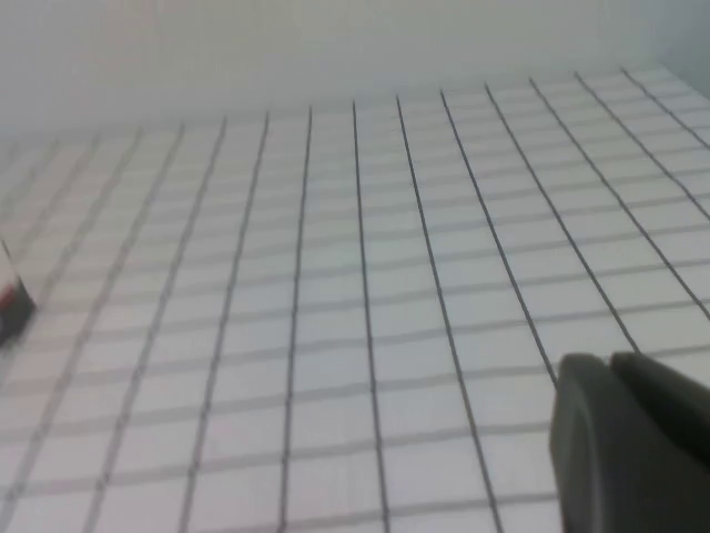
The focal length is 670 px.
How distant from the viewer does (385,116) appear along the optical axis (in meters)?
0.749

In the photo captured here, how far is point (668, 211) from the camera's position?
1.655 feet

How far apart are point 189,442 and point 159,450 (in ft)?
0.056

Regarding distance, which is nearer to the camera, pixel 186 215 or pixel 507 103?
pixel 186 215

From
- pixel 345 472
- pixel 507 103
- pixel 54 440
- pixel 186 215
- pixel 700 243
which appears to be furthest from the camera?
pixel 507 103

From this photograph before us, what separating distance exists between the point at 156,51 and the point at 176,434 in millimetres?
485

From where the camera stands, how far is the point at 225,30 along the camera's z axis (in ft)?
2.358

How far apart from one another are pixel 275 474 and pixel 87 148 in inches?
22.71

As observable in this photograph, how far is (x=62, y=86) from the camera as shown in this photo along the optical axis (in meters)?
0.743

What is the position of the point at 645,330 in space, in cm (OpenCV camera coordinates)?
(17.8, 3.3, 40.1)

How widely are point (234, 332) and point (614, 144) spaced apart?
384 mm

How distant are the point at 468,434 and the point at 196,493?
0.147 m

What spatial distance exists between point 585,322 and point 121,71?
1.859 feet

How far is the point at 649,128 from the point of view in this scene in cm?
62.6

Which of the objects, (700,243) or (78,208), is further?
(78,208)

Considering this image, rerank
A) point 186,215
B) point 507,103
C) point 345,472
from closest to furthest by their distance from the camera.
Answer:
1. point 345,472
2. point 186,215
3. point 507,103

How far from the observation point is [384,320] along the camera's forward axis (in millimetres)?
448

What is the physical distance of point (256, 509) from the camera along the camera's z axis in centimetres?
34.0

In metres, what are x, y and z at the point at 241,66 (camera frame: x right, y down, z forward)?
(-0.115, -0.229, 0.740)

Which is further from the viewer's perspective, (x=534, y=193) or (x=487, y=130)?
(x=487, y=130)

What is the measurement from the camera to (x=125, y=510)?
0.353 m

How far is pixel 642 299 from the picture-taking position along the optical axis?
0.425m

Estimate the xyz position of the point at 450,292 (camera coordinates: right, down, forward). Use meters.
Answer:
(0.072, 0.013, 0.462)
